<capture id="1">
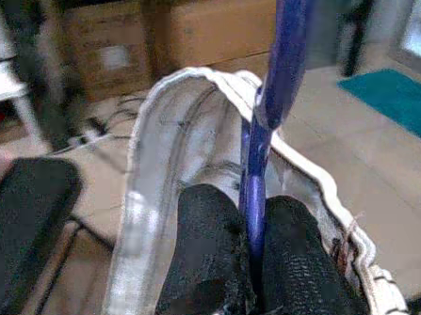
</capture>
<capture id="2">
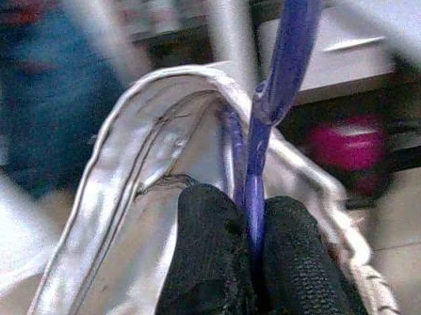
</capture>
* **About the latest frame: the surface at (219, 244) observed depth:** 68 mm
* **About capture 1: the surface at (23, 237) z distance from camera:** 650 mm
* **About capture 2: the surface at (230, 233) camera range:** 71 mm
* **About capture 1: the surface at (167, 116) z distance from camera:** 157 mm
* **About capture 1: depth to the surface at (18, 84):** 1230 mm
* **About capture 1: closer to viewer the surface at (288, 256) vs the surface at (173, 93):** the surface at (288, 256)
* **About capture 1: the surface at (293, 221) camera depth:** 76 mm
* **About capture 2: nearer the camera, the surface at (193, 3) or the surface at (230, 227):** the surface at (230, 227)
